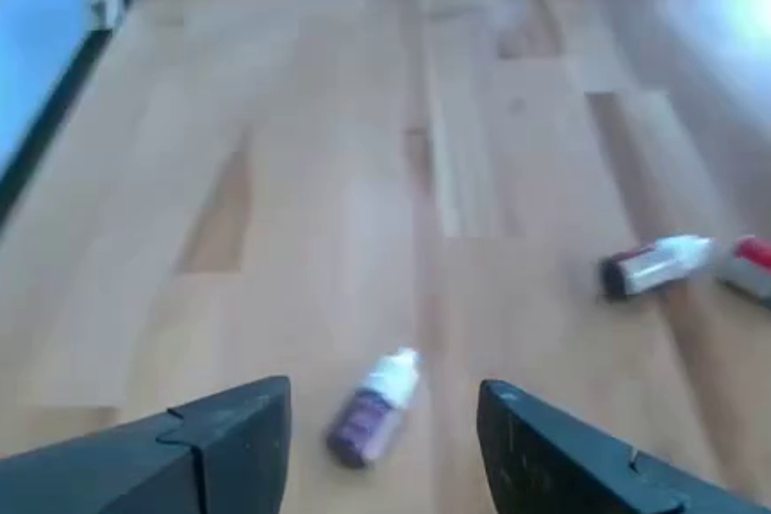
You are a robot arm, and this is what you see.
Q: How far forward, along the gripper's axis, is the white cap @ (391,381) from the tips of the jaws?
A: 9.3 centimeters or so.
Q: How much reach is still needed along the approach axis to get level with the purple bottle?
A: 7.8 centimeters ahead.
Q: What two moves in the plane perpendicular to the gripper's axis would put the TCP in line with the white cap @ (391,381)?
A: You'd move 0.9 centimeters to the right and 4.6 centimeters down.
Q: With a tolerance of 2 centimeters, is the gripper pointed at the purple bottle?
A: No
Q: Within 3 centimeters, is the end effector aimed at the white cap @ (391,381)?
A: No
